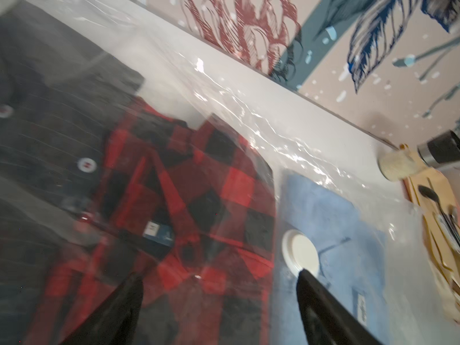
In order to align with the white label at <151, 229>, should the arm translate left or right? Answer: left
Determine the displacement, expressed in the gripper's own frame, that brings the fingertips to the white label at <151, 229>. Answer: left 0.060 meters, down 0.036 meters and forward 0.070 meters
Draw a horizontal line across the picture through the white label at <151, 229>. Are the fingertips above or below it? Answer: below
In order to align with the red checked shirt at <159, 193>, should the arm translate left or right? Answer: left
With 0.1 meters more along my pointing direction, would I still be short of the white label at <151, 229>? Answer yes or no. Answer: no
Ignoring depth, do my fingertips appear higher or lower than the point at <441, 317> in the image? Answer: higher
